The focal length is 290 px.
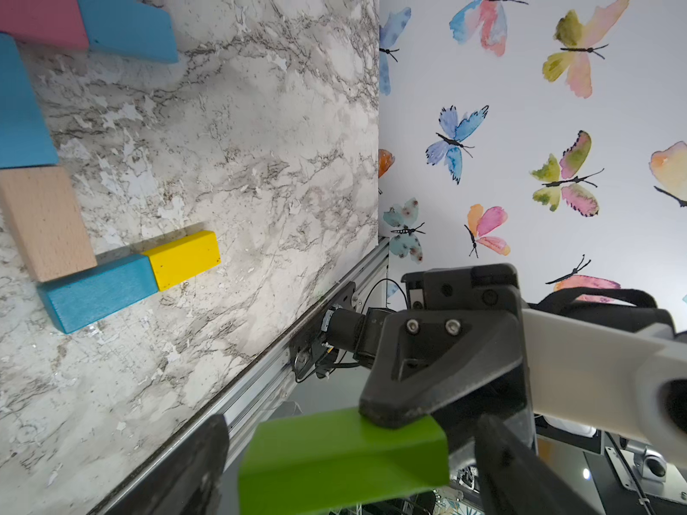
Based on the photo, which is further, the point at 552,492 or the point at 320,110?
the point at 320,110

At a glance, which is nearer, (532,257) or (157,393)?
(157,393)

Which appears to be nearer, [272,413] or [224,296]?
[224,296]

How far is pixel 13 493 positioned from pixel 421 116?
2.374 feet

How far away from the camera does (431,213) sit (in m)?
0.689

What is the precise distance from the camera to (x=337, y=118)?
46.6 cm

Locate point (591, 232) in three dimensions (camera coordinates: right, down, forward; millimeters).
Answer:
(480, -45, 546)

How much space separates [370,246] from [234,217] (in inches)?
16.04

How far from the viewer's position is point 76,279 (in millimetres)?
192

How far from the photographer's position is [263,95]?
32.5cm

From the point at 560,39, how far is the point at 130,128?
2.107 feet

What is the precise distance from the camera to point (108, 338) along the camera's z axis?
0.224 metres

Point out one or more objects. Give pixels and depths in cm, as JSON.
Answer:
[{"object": "tan block", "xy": [45, 223], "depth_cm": 17.3}, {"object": "blue block", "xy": [130, 31], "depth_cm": 19.7}, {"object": "pink block", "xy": [10, 18], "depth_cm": 15.2}, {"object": "yellow block", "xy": [181, 259], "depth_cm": 25.1}, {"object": "teal block", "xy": [99, 292], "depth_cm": 20.2}]

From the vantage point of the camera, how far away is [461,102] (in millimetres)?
585

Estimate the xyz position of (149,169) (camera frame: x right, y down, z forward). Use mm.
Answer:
(-153, -65, 232)

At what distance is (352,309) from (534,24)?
579mm

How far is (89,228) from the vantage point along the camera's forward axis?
8.02 inches

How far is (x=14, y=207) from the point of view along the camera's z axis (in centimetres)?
16.2
